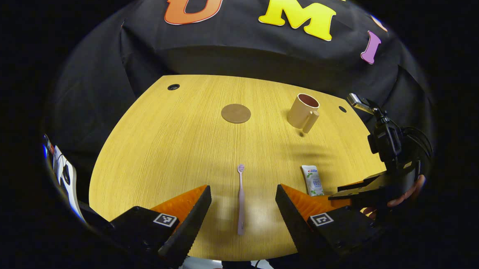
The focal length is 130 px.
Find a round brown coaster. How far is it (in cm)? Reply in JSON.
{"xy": [235, 113], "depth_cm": 39.9}
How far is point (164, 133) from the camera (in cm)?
31.0
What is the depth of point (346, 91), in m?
0.61
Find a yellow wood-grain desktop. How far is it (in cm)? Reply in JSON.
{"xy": [168, 149], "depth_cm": 28.1}
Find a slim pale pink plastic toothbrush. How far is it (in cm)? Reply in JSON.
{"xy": [241, 199], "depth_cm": 23.1}
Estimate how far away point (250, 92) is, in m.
0.50
